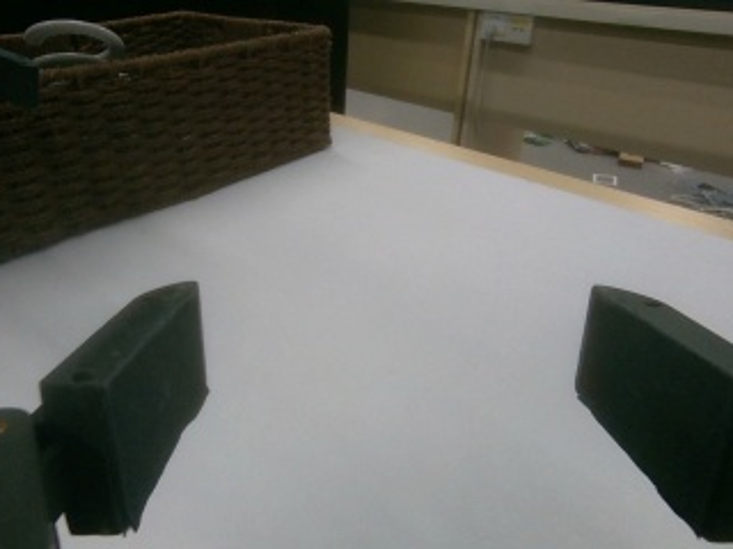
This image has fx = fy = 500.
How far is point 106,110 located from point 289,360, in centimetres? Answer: 24.1
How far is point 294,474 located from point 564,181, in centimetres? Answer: 45.0
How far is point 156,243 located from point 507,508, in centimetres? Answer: 30.1
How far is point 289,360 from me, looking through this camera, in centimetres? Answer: 27.3
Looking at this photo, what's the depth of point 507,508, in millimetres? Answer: 205
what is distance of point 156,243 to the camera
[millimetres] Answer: 374
